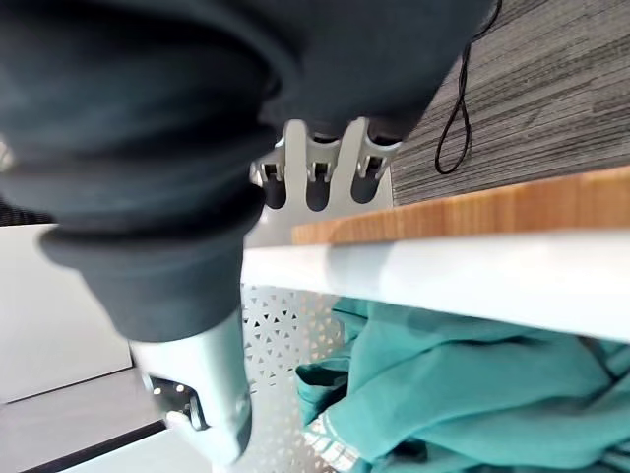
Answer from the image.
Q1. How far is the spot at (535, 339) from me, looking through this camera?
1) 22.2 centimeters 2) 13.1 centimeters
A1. 2

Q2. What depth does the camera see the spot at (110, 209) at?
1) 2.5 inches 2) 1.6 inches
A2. 2

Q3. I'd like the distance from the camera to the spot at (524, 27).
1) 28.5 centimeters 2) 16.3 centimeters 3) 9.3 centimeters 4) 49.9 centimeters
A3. 4

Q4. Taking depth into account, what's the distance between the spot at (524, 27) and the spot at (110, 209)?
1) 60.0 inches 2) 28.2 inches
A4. 2

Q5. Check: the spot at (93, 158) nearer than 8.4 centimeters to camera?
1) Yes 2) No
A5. 1

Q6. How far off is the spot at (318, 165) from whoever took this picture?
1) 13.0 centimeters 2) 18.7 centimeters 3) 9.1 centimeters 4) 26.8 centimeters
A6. 1

